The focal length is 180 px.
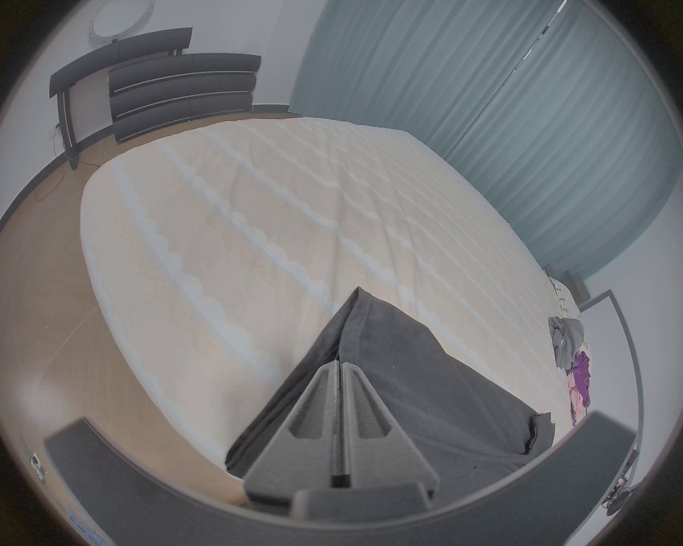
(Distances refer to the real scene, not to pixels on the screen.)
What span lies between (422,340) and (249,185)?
0.262 meters

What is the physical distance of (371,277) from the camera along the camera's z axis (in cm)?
20.2

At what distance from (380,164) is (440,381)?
44.2 cm

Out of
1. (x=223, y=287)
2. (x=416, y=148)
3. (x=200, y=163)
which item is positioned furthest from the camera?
(x=416, y=148)

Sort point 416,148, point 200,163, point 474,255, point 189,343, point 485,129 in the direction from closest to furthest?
point 189,343 → point 200,163 → point 474,255 → point 416,148 → point 485,129

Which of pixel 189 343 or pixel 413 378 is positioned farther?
pixel 413 378

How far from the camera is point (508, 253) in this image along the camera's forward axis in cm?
52.3

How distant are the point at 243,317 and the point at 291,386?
0.062m

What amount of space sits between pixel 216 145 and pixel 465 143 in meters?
1.549

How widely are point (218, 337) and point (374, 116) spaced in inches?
71.92

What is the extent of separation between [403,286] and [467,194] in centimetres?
78.8

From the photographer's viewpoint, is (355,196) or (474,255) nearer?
(355,196)

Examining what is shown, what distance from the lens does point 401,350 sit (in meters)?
0.159

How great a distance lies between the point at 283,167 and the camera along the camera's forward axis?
0.242 m

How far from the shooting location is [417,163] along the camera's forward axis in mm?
572

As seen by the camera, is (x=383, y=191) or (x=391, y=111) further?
(x=391, y=111)

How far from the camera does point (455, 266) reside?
0.295 m

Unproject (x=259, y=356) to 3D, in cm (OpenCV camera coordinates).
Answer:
(-5.9, 6.0, 11.9)

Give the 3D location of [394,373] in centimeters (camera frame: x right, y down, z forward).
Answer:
(4.7, 8.8, 14.7)

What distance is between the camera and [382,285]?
7.99 inches

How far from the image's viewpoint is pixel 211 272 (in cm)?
13.4

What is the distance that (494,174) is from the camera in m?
1.014

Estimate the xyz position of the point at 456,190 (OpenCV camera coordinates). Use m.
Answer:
(0.451, -0.324, 0.615)
